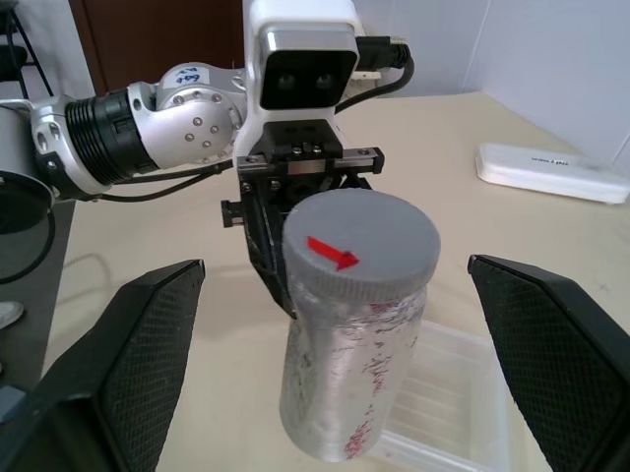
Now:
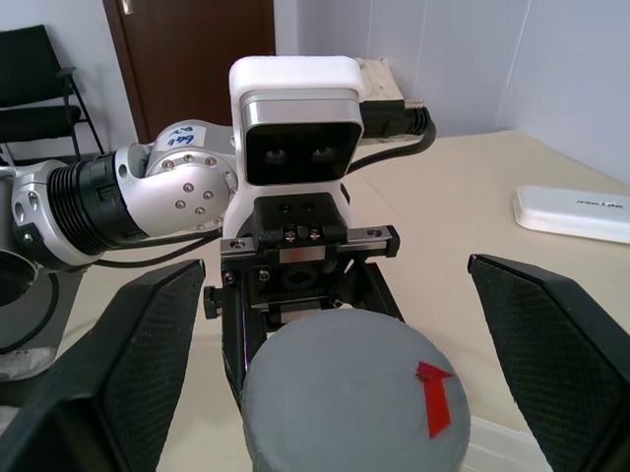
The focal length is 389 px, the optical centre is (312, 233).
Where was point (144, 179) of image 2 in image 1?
[157, 112]
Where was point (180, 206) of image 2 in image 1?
[189, 139]
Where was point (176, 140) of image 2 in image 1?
[184, 78]
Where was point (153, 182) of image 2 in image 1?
[165, 115]
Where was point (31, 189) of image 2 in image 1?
[52, 120]
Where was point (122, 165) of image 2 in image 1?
[136, 100]
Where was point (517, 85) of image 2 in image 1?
[484, 47]
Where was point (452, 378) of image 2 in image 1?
moved
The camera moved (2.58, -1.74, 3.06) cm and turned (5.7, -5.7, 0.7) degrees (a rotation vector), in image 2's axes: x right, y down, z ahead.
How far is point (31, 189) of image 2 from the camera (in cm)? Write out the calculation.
Match in image 1: (52, 120)
Lens distortion: small
Corrected for the turn = (52, 120) rotated by (-5.7, 5.7, -0.7) degrees = (109, 169)
Disparity in x = 109 - 31 = 78 px
Pixels from centre = 109 - 312 = -203 px
Depth = (focal length × move right - pixels from centre × move ahead) / disparity = (389 × 2.58 - (-203) × 3.06) / 78 = (1003.62 - (-621.18)) / 78 = 1624.8 / 78 = 20.8 cm
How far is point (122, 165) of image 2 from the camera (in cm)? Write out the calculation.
Match in image 1: (136, 100)
Lens distortion: small
Corrected for the turn = (136, 100) rotated by (-5.7, 5.7, -0.7) degrees = (184, 148)
Disparity in x = 184 - 122 = 62 px
Pixels from centre = 184 - 312 = -128 px
Depth = (focal length × move right - pixels from centre × move ahead) / disparity = (389 × 2.58 - (-128) × 3.06) / 62 = (1003.62 - (-391.68)) / 62 = 1395.3 / 62 = 22.5 cm
